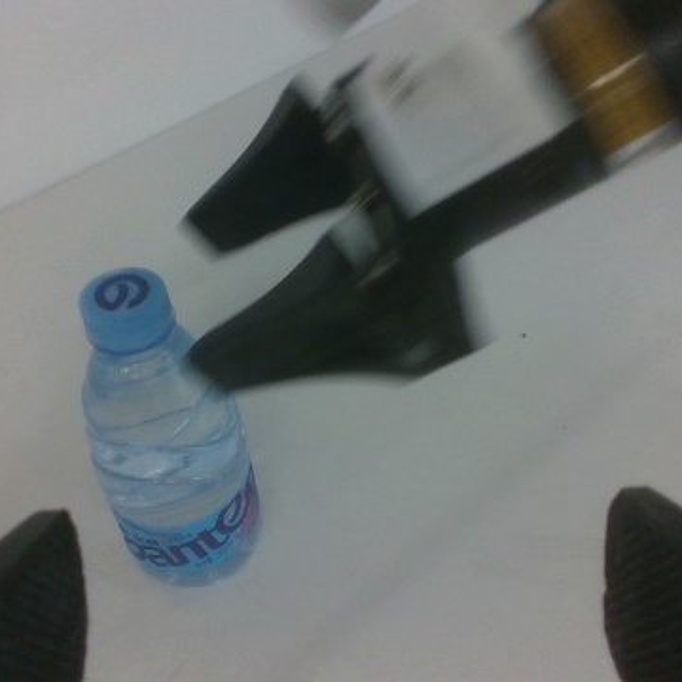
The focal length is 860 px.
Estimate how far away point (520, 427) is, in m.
0.441
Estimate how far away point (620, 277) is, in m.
0.510
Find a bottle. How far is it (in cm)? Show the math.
Location: (163, 419)
Opposite edges: (92, 449), (234, 402)
Size in the image = sqrt((234 - 92)**2 + (449 - 402)**2) = 150 px
Real size ~ 5.6 cm
Depth = focal length * real size / size in the image = 860 * 5.6 / 150 = 32.1 cm
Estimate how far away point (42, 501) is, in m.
0.437
